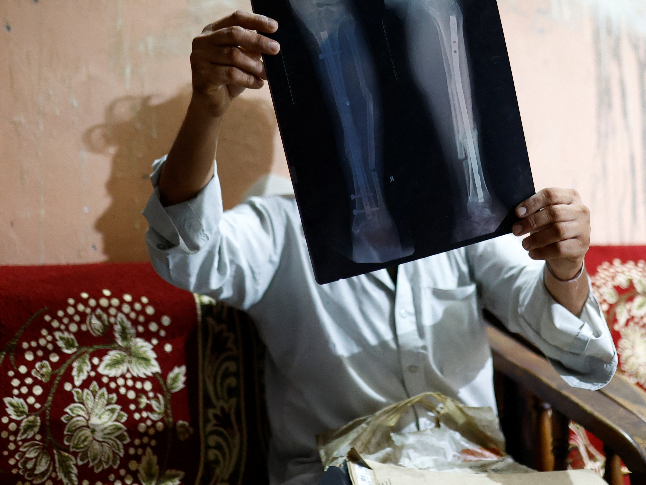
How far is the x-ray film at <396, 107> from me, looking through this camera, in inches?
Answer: 41.4 inches.
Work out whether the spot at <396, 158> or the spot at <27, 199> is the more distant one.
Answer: The spot at <27, 199>.
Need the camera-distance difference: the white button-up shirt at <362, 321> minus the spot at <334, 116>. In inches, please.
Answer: 7.3 inches.
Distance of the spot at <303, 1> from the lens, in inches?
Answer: 40.5 inches.
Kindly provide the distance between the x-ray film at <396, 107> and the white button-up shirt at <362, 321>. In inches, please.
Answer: 12.9 inches.
